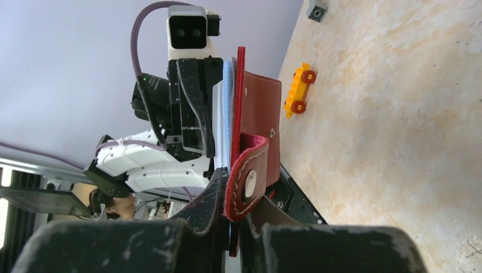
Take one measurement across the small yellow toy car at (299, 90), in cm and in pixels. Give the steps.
Actual size: about 11.1 cm
Edges: (292, 114), (308, 64)
Apparent size = sqrt((308 - 292)^2 + (114 - 64)^2) = 52 px
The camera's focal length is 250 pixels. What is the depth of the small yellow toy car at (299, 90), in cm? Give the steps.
Distance from the camera = focal length * actual size / apparent size = 250 * 11.1 / 52 = 53.4 cm
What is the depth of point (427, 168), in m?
0.227
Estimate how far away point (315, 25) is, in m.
0.567
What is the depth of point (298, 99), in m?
0.515
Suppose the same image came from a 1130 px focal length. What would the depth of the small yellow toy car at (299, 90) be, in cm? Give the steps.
Distance from the camera = focal length * actual size / apparent size = 1130 * 11.1 / 52 = 241.2 cm
